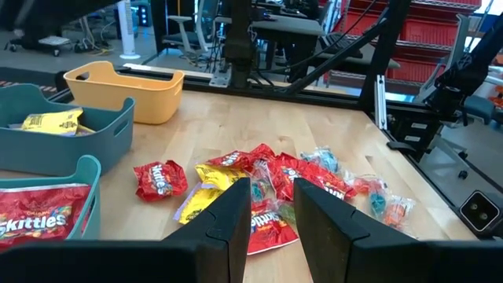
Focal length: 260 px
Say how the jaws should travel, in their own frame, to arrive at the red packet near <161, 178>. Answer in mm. left: 137 millimeters, then down: 107 millimeters, then forward: 215 millimeters
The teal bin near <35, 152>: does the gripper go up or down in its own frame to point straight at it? down
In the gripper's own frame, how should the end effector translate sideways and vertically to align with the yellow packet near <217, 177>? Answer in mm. left: 62 millimeters, then down: 113 millimeters
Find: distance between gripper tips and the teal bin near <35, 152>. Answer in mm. 349 millimeters
